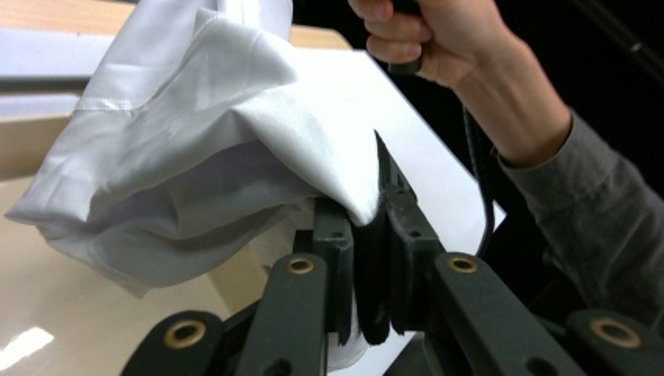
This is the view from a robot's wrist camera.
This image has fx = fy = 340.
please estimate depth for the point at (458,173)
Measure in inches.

About 29.7 in.

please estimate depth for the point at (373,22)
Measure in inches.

About 9.6 in.

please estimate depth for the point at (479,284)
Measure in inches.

About 2.5 in.

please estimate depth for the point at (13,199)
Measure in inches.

About 10.2 in.

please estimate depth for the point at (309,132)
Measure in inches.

About 3.5 in.

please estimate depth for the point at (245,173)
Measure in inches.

About 4.3 in.

